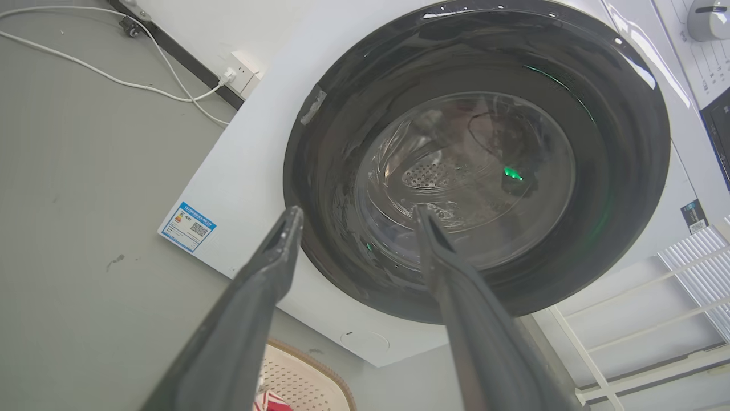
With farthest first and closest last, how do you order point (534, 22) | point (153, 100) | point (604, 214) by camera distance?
point (153, 100), point (604, 214), point (534, 22)

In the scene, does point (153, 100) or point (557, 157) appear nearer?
point (557, 157)

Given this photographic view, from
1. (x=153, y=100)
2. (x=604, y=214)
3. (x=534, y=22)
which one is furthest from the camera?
(x=153, y=100)

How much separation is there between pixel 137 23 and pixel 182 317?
3.111 feet

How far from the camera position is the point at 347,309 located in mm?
590

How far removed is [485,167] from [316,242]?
0.941 feet

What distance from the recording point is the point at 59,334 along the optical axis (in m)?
0.373

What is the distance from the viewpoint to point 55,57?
2.062 feet

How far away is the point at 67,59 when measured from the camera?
64.9 centimetres

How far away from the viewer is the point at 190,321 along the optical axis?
50.3 cm

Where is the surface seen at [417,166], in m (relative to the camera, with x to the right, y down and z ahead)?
(0.085, -0.046, 0.444)

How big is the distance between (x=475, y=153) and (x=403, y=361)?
677 millimetres

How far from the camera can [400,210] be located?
1.599 ft

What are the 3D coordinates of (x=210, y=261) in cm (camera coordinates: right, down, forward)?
(-31.0, 13.3, 55.9)

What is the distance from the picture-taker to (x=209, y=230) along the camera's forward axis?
508mm

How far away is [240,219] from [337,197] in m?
0.187

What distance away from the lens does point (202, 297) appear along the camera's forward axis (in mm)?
546

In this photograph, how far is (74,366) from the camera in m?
0.365

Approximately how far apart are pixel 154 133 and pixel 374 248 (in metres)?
0.657

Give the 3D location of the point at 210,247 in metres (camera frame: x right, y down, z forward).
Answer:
(-0.294, 0.099, 0.534)

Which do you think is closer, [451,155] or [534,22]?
[534,22]

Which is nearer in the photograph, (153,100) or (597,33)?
(597,33)

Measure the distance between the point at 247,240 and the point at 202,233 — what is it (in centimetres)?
8.9
